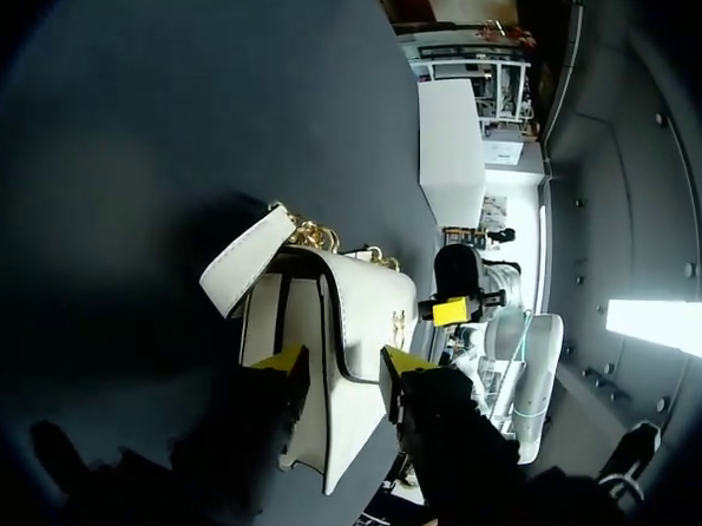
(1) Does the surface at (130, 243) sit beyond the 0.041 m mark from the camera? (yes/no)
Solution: Yes
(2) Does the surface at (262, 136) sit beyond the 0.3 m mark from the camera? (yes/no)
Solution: No
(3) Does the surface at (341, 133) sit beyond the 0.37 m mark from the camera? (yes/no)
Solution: No
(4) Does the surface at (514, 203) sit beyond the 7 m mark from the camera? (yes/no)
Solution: No
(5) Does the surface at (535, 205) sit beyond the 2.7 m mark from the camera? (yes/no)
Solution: Yes
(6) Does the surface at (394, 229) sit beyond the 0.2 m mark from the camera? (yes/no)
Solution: Yes
